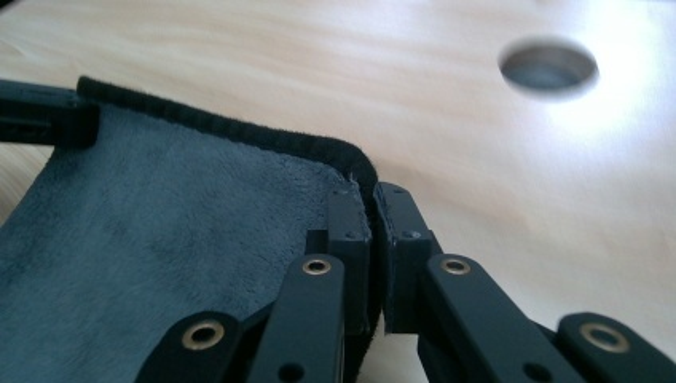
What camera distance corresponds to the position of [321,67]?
233mm

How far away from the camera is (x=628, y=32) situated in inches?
7.86

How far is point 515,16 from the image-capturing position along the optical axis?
0.226 metres

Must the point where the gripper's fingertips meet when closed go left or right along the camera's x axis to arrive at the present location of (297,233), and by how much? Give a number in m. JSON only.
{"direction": "left", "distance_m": 0.021}

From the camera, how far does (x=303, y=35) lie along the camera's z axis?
0.848ft

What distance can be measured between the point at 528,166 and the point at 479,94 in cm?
5.4

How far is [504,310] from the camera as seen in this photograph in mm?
58

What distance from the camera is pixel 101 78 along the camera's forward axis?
10.88 inches

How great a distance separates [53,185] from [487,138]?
220mm

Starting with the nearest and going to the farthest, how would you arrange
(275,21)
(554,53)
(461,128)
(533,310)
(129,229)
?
(533,310), (129,229), (461,128), (554,53), (275,21)

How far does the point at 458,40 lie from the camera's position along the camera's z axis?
0.223 metres

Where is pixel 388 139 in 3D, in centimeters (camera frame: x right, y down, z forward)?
(2.7, -2.8, 18.7)

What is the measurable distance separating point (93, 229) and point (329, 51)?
0.177 metres

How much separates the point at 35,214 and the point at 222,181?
11.2 cm

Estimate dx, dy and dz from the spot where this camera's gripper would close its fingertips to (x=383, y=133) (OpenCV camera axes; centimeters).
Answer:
(1.6, -3.8, 7.8)

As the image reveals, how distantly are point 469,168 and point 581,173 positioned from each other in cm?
4.8

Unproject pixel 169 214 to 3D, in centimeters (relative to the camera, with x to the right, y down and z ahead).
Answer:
(-7.0, 1.0, 14.4)

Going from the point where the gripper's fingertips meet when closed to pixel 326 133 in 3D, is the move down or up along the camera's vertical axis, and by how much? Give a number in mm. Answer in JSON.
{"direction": "up", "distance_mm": 39}

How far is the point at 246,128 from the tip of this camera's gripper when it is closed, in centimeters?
6.2

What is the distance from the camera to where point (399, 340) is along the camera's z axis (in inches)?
5.14

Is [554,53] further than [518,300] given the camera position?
Yes

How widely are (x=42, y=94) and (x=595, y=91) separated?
272mm

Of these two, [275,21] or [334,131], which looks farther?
[275,21]

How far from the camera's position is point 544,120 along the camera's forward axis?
176 mm

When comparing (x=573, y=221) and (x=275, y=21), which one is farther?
(x=275, y=21)

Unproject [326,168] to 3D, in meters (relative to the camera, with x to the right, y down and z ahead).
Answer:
(-0.004, -0.008, 0.116)

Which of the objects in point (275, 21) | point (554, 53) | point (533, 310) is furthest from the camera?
point (275, 21)
